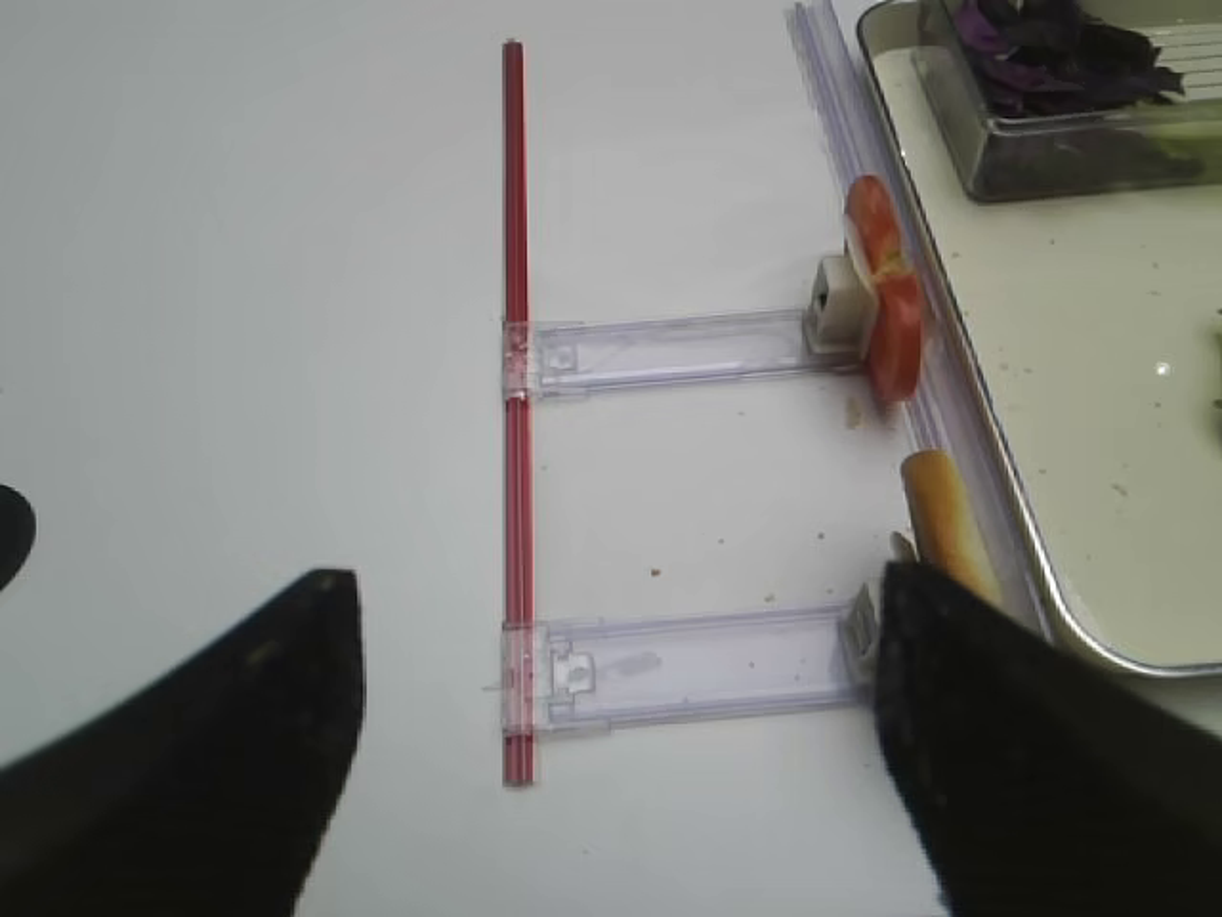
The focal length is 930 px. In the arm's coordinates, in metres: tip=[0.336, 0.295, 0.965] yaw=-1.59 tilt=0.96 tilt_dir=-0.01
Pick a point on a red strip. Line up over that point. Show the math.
Red strip: at (520, 505)
Spot straight below the gripper: (622, 869)
Gap right in the picture: about -0.038 m
Gap up in the picture: about 0.129 m
Picture right, in the arm's axes = (cos(yaw), sin(yaw)) = (cos(-1.59), sin(-1.59)) = (-0.019, -1.000)
Picture up, in the arm's axes = (-sin(yaw), cos(yaw)) = (1.000, -0.019)
Move = gap right * picture right + gap up * picture up = -0.038 * (-0.019, -1.000) + 0.129 * (1.000, -0.019) = (0.130, 0.036) m
Target = tip + move = (0.336, 0.295) + (0.130, 0.036) = (0.466, 0.331) m
Length of the move = sqrt(0.130^2 + 0.036^2) = 0.135 m
Lined up before the move (within 0.02 m)? 0.135 >= 0.02, so no
